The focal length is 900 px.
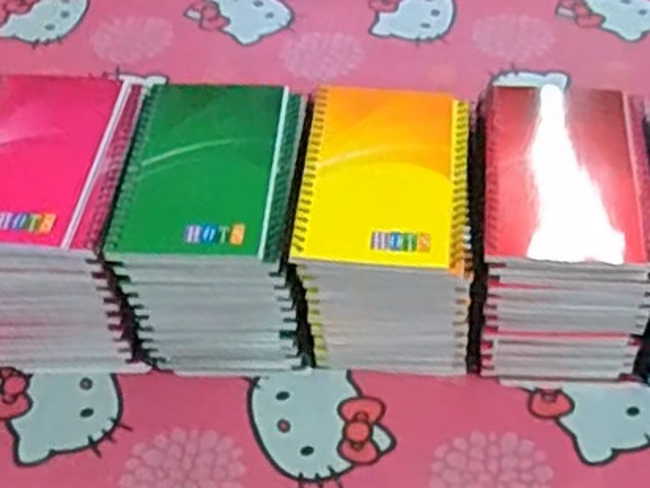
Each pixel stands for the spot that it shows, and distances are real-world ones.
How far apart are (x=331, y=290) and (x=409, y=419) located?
9.9 centimetres

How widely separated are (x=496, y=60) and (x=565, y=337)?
29.5 centimetres

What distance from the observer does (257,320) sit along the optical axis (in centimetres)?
50.1

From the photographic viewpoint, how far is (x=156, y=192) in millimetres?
486

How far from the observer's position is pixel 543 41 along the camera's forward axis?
736 millimetres

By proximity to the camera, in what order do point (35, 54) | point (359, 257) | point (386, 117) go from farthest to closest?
point (35, 54)
point (386, 117)
point (359, 257)

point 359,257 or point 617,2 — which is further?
point 617,2

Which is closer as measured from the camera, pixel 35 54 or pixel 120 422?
pixel 120 422

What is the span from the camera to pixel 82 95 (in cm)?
54.2

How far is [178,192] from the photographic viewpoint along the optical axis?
48.5cm

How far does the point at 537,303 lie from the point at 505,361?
0.053 m

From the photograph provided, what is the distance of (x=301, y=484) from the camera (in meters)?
0.500

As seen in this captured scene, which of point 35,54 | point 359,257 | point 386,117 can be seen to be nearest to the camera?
point 359,257

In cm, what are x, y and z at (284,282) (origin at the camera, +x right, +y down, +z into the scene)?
(-2.2, 2.0, 47.6)

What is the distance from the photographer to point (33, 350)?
54.1 cm

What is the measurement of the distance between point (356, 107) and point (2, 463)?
0.287m

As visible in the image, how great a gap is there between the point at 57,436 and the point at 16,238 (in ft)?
0.406

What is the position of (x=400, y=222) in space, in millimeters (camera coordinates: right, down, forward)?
(39, -11, 469)

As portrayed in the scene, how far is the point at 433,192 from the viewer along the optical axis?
0.481m

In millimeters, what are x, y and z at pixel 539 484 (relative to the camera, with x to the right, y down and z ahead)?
(119, 133, 495)

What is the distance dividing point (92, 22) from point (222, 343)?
384 millimetres

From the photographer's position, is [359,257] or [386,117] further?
[386,117]

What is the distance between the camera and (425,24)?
0.758m
